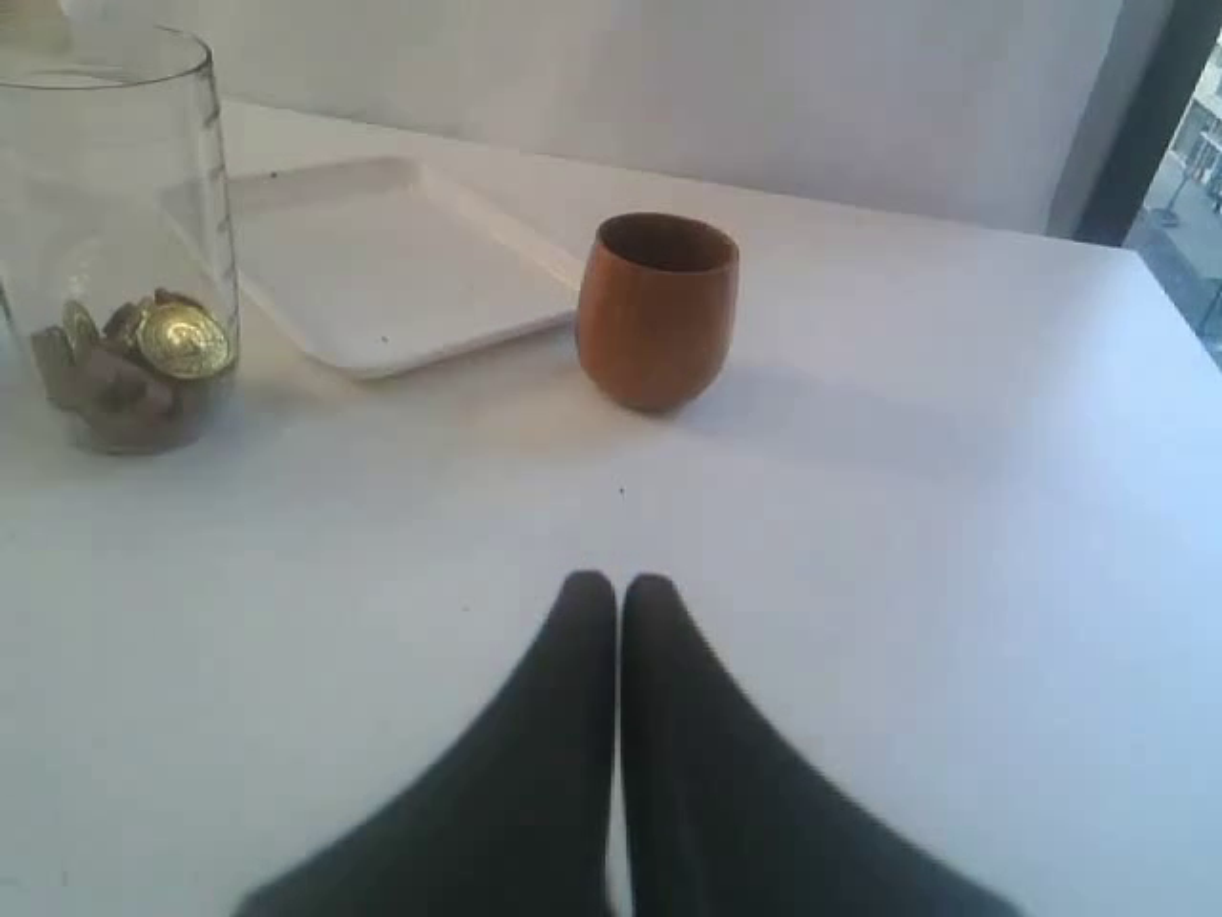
Prompt: To grasp the brown wooden cup, what opening width is needed?
Response: The width across the brown wooden cup works out to 70 mm.

Prompt: Where along the depth axis is the white tray, counting from the camera?
Response: The distance from the camera to the white tray is 538 mm.

